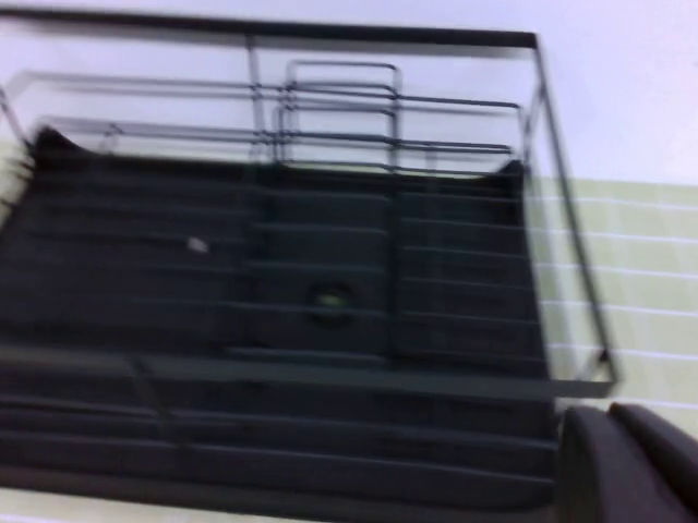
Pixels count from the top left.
What's nearer the camera in this picture, the point at <686, 339> or the point at <359, 203>?
=> point at <686, 339>
what depth is the point at <464, 121> at
(in inches) Digits only.
=> 21.7
How much distance separates the camera from the rack at <273, 284> (inches)? Digits only.
=> 19.0
